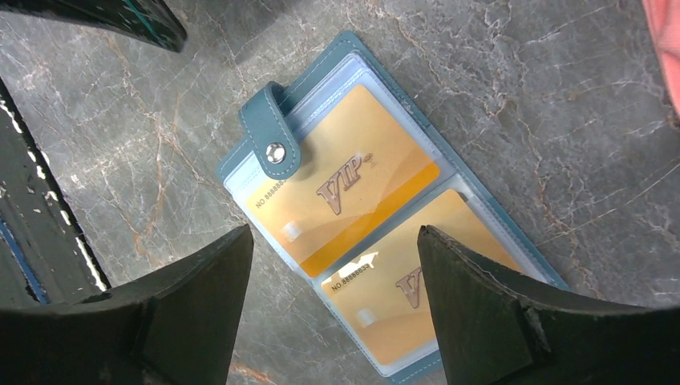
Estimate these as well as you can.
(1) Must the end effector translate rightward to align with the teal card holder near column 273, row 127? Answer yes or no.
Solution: No
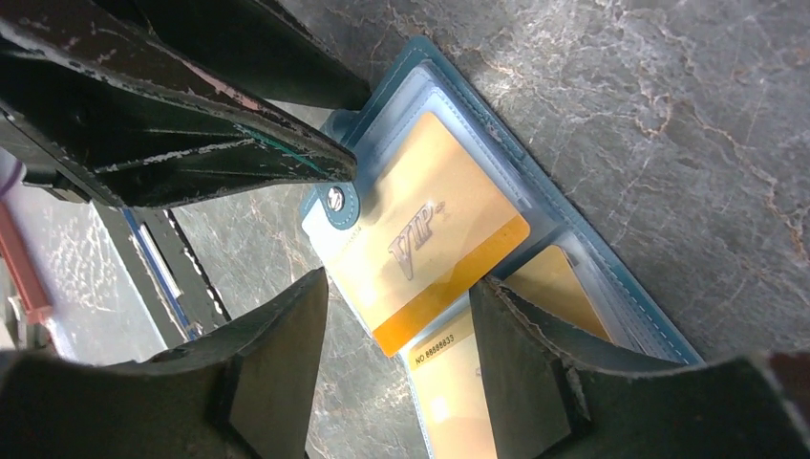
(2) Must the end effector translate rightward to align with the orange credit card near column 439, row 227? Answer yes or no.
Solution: Yes
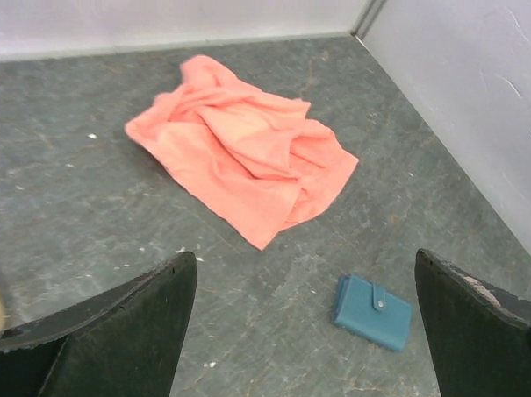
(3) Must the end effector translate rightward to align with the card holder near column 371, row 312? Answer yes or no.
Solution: Yes
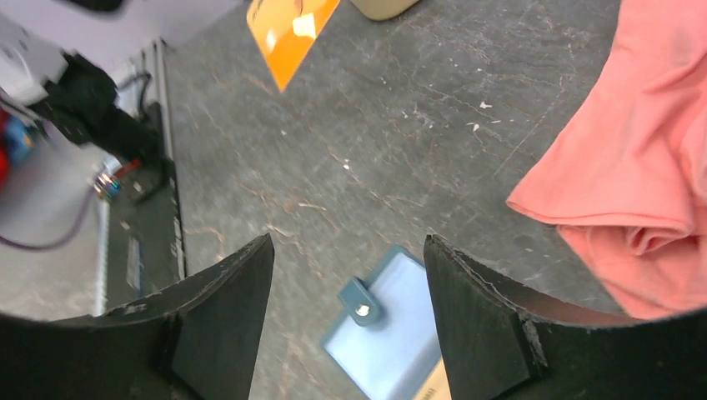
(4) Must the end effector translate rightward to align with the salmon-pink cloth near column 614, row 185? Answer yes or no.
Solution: Yes
